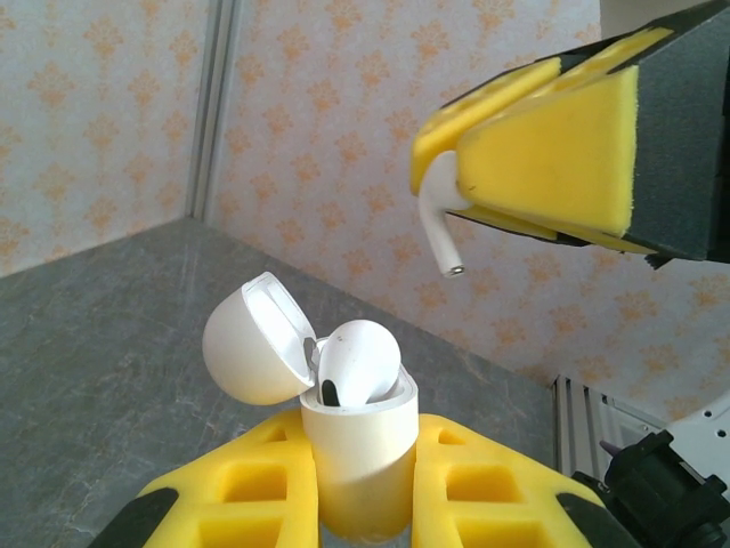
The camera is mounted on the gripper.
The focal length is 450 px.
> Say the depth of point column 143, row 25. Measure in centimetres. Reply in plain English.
It's roughly 62.1 cm from the lens.
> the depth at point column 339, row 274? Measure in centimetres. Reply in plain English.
Maybe 82.7 cm.
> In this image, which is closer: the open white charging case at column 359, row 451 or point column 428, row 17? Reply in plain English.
Looks like the open white charging case at column 359, row 451.
